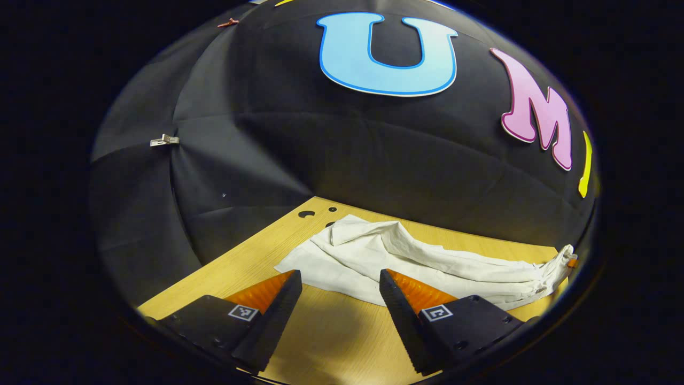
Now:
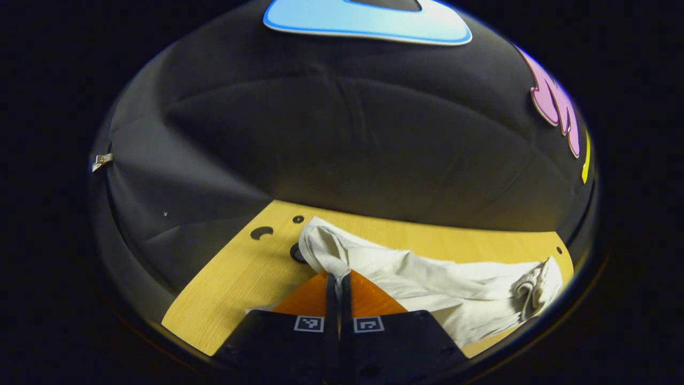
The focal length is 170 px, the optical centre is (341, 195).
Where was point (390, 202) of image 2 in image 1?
[397, 202]
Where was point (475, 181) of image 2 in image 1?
[457, 189]
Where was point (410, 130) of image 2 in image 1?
[407, 153]
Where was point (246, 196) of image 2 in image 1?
[295, 190]
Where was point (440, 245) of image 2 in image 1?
[432, 237]
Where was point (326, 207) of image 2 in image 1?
[352, 204]
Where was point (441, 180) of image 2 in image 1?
[431, 187]
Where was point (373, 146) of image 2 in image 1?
[385, 162]
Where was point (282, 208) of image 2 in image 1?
[320, 202]
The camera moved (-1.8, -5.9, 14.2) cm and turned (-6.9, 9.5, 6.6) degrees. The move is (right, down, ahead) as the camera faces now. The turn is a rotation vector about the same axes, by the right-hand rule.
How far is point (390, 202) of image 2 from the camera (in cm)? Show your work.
Same point in image 1: (397, 202)
Lens distortion: small
Corrected for the turn = (397, 202) rotated by (6.9, -9.5, -6.6) degrees = (367, 177)
Disparity in y = 177 − 202 = -25 px
Pixels from centre = 177 − 195 = -18 px
Depth = (focal length × move down − pixels from centre × move ahead) ÷ disparity = (170 × (-5.9) − (-18) × 14.2) ÷ (-25) = (-1003 − (-255.6)) ÷ (-25) = -747.4 ÷ (-25) = 29.9 cm
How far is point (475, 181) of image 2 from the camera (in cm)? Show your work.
Same point in image 1: (457, 189)
Lens distortion: too large to triangulate
Depth ≈ 21.6 cm
